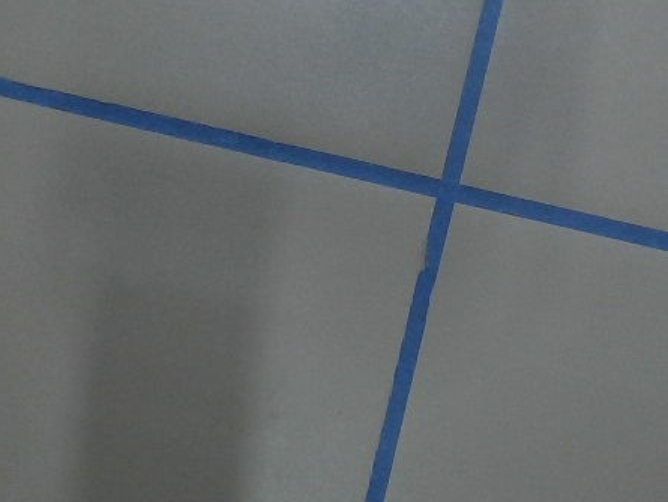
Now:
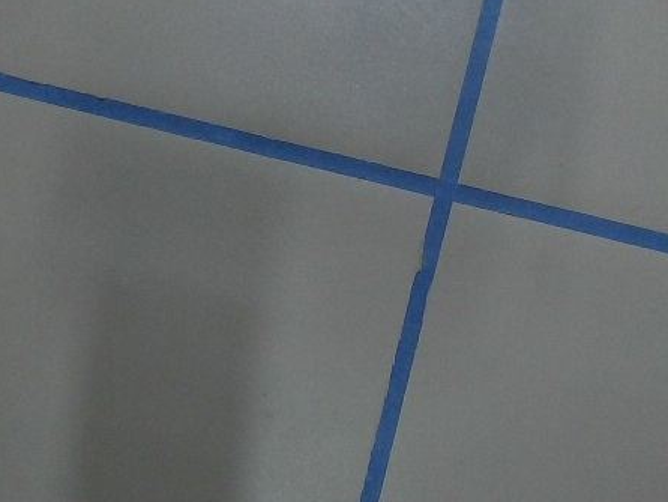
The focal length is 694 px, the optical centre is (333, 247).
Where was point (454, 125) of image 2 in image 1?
[455, 126]
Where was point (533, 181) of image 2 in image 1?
[535, 181]
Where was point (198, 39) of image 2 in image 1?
[199, 43]
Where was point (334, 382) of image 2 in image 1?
[338, 383]
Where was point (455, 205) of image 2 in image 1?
[456, 205]
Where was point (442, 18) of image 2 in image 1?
[442, 19]
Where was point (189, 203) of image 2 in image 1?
[192, 206]
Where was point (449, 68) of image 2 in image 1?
[450, 69]
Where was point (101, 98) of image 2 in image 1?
[103, 102]
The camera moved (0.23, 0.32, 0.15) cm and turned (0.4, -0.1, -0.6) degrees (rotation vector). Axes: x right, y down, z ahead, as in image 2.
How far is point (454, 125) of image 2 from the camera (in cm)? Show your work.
In image 1: (455, 126)
Lens distortion: small
Corrected for the turn = (455, 126) rotated by (-0.4, 0.1, 0.6) degrees = (457, 132)
Parallax in y = 132 - 125 = 7 px, too small to triangulate
Depth by eye ≈ 36.8 cm
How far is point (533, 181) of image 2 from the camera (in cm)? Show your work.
In image 1: (535, 181)
Lens distortion: small
Corrected for the turn = (535, 181) rotated by (-0.4, 0.1, 0.6) degrees = (537, 188)
Parallax in y = 188 - 181 = 7 px, too small to triangulate
Depth by eye ≈ 36.9 cm
